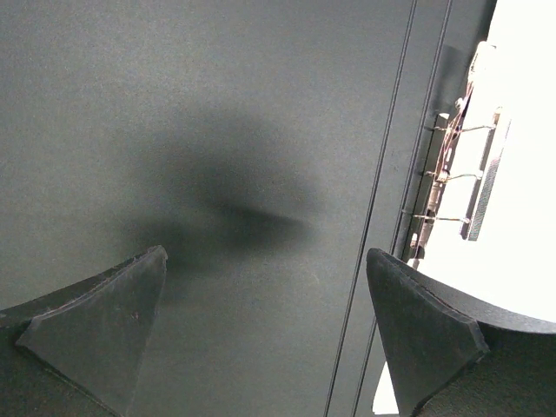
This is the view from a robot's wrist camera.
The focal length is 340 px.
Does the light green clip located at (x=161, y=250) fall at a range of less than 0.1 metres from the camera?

No light green clip in this image.

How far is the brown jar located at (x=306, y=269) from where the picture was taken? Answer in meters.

Not in this picture.

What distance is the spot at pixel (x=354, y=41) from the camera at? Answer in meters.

Approx. 0.164 metres.

